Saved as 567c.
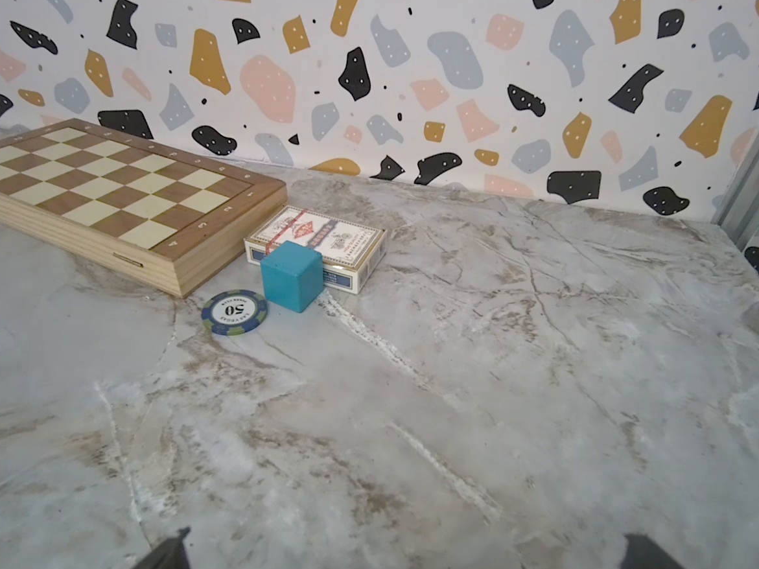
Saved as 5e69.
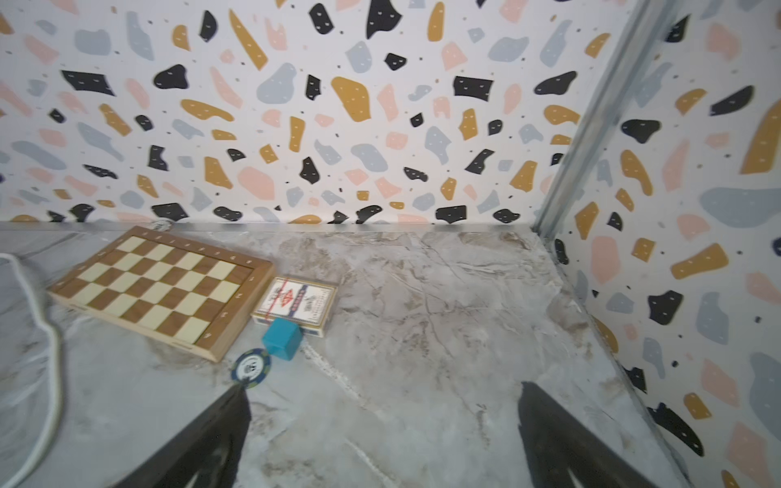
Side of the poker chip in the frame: left.
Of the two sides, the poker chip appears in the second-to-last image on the left.
